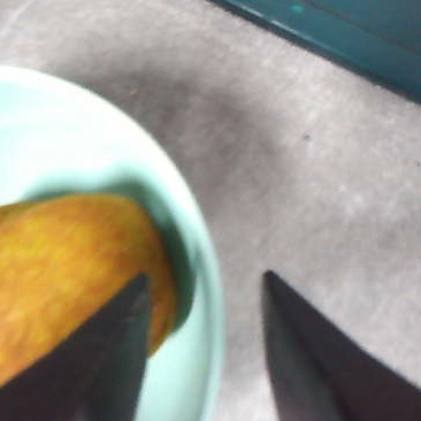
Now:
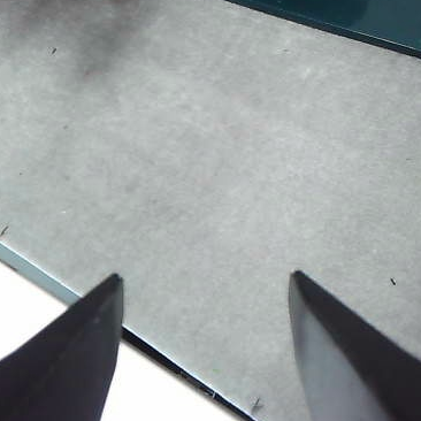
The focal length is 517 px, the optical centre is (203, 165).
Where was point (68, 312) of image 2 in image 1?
on the gripper
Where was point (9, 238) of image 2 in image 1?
out of view
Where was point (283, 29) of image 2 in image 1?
[302, 78]
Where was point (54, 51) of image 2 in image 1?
out of view
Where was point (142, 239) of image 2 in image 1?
out of view
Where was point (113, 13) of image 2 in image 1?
out of view
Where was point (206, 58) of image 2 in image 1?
hidden
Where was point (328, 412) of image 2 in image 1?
on the gripper
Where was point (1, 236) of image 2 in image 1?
out of view
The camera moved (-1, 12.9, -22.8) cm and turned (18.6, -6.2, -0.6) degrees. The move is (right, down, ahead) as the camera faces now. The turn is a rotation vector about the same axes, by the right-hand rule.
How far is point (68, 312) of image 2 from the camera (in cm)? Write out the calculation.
Match in image 1: it moves with the camera, so can't triangulate
Depth by eye ≈ 10.1 cm
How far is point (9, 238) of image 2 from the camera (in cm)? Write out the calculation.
Match in image 1: out of view, so can't triangulate
Depth by eye ≈ 38.2 cm
